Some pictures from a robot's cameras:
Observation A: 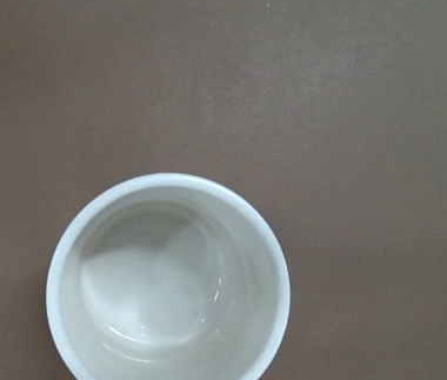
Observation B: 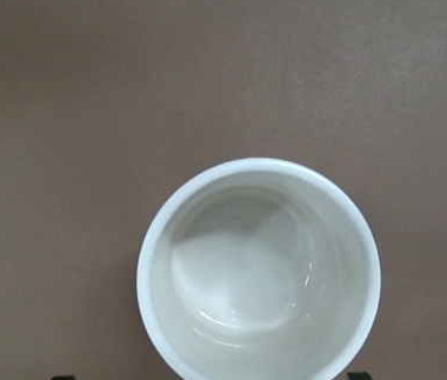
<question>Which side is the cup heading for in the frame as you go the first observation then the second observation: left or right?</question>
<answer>Right.</answer>
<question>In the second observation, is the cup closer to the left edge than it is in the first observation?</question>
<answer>No.</answer>
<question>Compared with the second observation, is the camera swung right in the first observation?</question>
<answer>Yes.</answer>
